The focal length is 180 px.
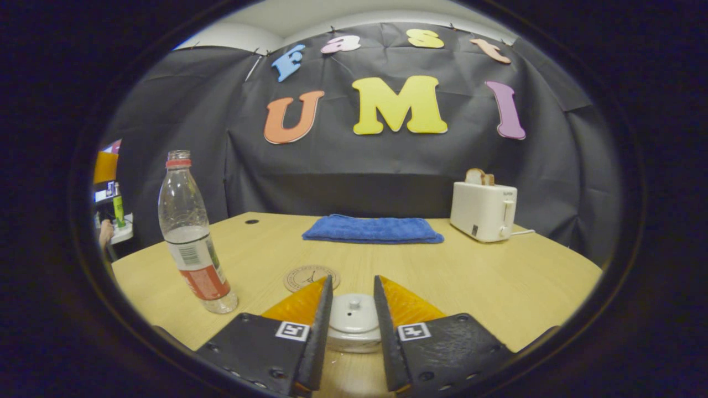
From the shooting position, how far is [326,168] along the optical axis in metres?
0.674

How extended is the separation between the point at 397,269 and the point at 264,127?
0.869m

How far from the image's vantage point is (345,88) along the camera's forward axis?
0.581 meters

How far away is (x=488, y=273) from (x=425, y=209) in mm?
403

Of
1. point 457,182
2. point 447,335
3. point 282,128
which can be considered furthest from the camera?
point 282,128

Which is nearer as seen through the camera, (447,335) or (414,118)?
(447,335)

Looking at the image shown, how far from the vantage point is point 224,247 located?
36.7 centimetres

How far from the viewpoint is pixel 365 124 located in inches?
23.51

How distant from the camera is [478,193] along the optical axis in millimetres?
376

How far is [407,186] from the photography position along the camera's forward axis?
1.979ft

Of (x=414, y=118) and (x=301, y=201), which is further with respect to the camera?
(x=301, y=201)

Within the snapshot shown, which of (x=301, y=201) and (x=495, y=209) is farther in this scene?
(x=301, y=201)

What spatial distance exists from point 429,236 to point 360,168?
1.212 feet

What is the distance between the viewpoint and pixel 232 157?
0.747 meters

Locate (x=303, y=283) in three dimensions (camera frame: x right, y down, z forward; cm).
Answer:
(-6.8, 11.5, 25.2)

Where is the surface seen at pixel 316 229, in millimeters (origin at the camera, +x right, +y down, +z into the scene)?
(-87, 42, 475)

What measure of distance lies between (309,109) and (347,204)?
0.499 metres

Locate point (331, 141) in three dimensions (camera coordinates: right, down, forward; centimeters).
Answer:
(-6.7, -32.1, 64.9)

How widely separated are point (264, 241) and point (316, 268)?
210 mm

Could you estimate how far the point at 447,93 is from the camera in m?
0.449

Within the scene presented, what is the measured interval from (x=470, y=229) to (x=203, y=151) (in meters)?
1.175

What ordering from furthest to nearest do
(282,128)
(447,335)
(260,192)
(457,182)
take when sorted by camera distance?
(260,192), (282,128), (457,182), (447,335)

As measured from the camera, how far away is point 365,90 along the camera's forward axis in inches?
21.78
